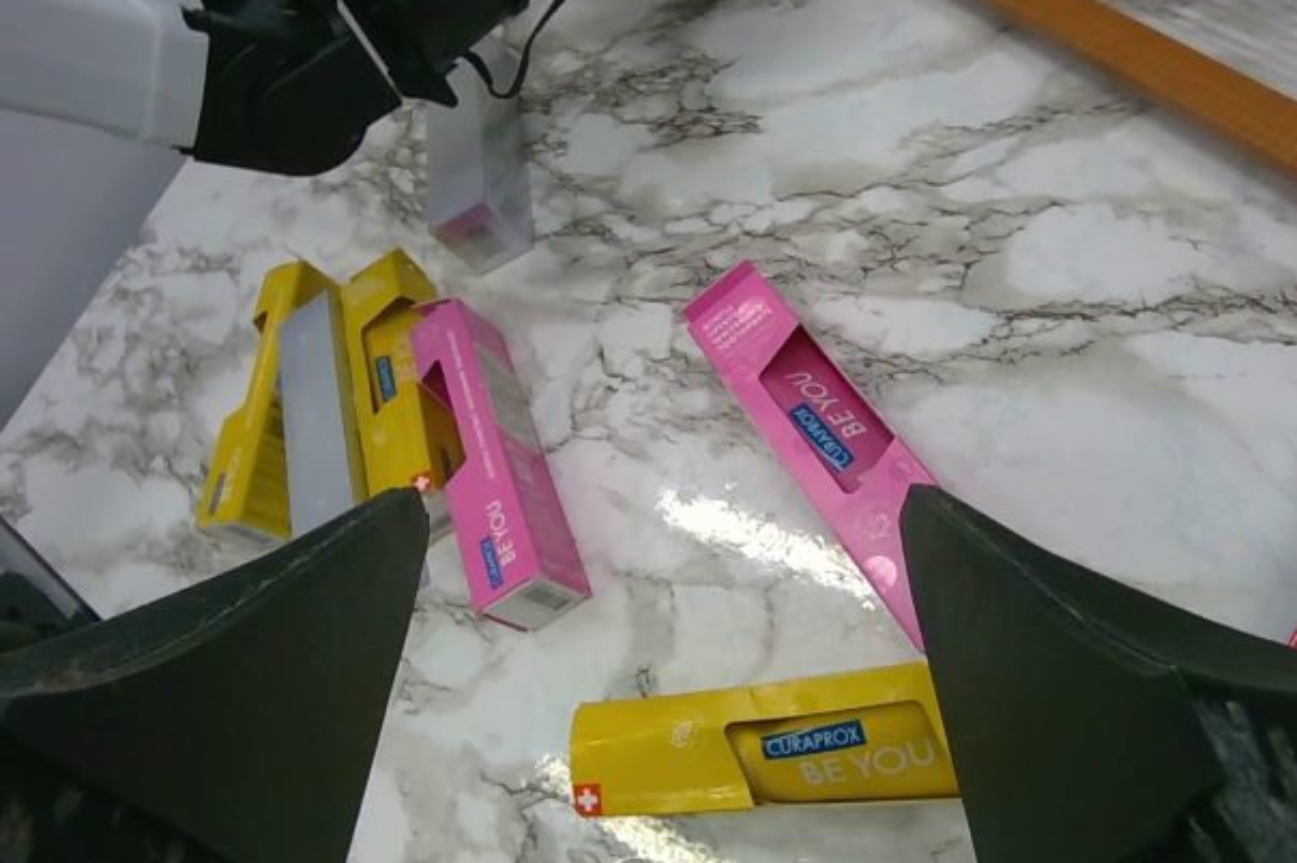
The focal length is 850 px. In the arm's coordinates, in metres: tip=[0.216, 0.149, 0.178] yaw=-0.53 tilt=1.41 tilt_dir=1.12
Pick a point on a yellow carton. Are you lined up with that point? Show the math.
Yellow carton: pixel (847, 735)
Where the gripper would land if lowered vertically: (867, 655)
Gap right in the image ≈ -0.011 m
Gap up in the image ≈ -0.021 m
Image right, in the arm's axes = (cos(yaw), sin(yaw)) = (cos(-0.53), sin(-0.53)) = (0.863, -0.506)
Image up, in the arm's axes = (-sin(yaw), cos(yaw)) = (0.506, 0.863)
Move = gap right · image right + gap up · image up = -0.011 · (0.863, -0.506) + (-0.021) · (0.506, 0.863) = (-0.020, -0.013) m
New position = tip + move = (0.216, 0.149) + (-0.020, -0.013) = (0.196, 0.136) m
Length of the move = √((-0.020)² + (-0.013)²) = 0.024 m
Lined up (within 0.02 m)? 0.024 ≥ 0.02, so no
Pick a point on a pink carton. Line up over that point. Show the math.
Pink carton: pixel (855, 471)
Where the gripper would land if lowered vertically: (867, 655)
Gap right in the image ≈ 0.003 m
Gap up in the image ≈ 0.061 m
Image right, in the arm's axes = (cos(yaw), sin(yaw)) = (cos(-0.53), sin(-0.53)) = (0.863, -0.506)
Image up, in the arm's axes = (-sin(yaw), cos(yaw)) = (0.506, 0.863)
Move = gap right · image right + gap up · image up = 0.003 · (0.863, -0.506) + 0.061 · (0.506, 0.863) = (0.033, 0.051) m
New position = tip + move = (0.216, 0.149) + (0.033, 0.051) = (0.249, 0.200) m
Length of the move = √(0.033² + 0.051²) = 0.061 m
Lined up before moving (within 0.02 m)? 0.061 ≥ 0.02, so no
